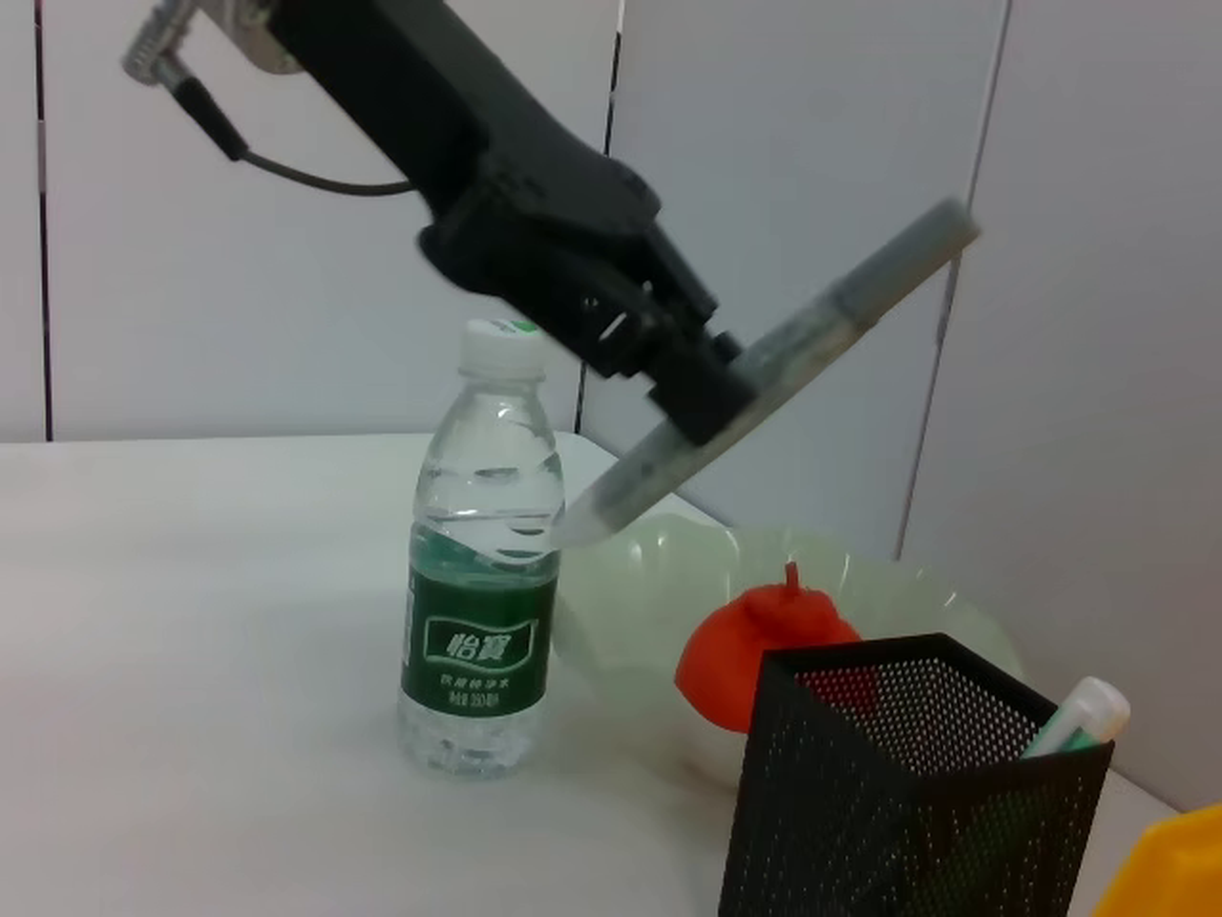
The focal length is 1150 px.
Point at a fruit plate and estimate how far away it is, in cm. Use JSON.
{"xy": [638, 591], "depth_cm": 58.7}
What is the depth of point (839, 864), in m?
0.314
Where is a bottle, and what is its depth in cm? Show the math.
Position in the image: (489, 491)
Edge pixels: (468, 774), (501, 322)
Size in the image = sqrt((501 - 468)^2 + (774 - 322)^2) = 453 px
Real size ≈ 17.8 cm
Depth = focal length * real size / size in the image = 1150 * 17.8 / 453 = 45.2 cm
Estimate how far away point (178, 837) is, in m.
0.404
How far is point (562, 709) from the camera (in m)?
0.523
